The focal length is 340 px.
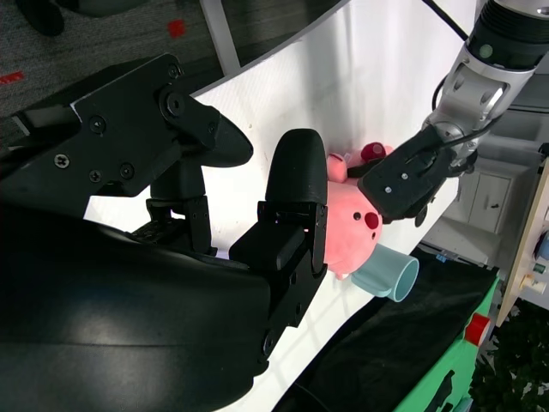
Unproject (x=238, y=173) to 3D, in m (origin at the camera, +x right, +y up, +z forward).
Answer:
(-0.037, 0.034, 0.329)

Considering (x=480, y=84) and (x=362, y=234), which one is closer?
(x=480, y=84)

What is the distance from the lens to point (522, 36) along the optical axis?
0.783 feet

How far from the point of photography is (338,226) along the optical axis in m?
0.365

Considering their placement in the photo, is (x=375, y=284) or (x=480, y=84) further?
(x=375, y=284)

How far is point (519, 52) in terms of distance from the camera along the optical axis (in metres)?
0.248

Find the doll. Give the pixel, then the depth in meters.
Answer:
(352, 219), 0.369 meters

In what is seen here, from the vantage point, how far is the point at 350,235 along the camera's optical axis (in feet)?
1.225

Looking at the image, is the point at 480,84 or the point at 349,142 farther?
the point at 349,142

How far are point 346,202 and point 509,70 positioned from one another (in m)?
0.180

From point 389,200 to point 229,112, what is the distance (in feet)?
0.528

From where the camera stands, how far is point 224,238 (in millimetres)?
336

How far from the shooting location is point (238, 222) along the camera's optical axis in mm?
345

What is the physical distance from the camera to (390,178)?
0.299 m

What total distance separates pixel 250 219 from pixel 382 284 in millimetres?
222

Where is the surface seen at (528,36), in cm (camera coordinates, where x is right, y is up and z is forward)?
(17.9, 12.2, 23.7)

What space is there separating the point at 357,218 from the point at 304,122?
0.121 meters

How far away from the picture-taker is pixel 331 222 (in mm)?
363
